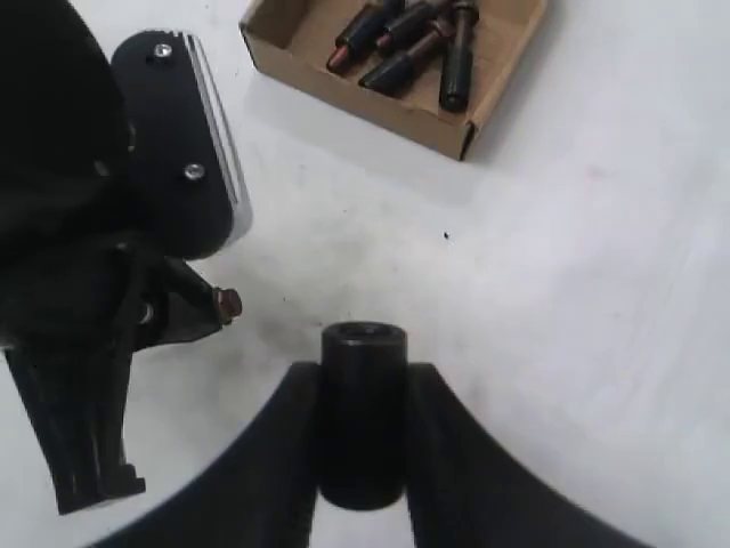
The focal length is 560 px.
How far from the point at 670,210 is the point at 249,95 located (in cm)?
26.4

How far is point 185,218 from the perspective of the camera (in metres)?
0.150

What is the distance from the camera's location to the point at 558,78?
1.164 ft

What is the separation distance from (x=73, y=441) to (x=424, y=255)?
0.660ft

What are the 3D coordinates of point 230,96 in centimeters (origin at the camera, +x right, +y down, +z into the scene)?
(-8.6, -9.8, 36.1)

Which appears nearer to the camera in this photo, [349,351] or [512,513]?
[512,513]

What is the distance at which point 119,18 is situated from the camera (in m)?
0.383

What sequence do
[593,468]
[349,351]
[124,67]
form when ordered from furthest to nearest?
[593,468]
[124,67]
[349,351]

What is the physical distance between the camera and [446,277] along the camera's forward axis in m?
0.313

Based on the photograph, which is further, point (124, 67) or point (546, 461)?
point (546, 461)

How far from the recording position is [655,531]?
26.6 cm

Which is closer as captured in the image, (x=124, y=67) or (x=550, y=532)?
(x=550, y=532)

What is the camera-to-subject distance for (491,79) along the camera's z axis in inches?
13.95

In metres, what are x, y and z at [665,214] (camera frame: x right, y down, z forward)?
(0.172, -0.020, 0.321)

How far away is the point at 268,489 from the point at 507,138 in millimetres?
304

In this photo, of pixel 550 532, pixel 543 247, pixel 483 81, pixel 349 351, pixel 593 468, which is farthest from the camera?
pixel 483 81

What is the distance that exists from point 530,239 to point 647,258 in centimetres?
6.4

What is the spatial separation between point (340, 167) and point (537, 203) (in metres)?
0.119

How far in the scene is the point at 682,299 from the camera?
304 mm

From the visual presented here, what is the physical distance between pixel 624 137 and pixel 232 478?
0.332 m

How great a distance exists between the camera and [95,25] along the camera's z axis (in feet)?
1.255

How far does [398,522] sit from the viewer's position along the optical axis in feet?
0.894

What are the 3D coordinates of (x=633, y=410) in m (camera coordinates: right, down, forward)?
(0.136, 0.082, 0.286)
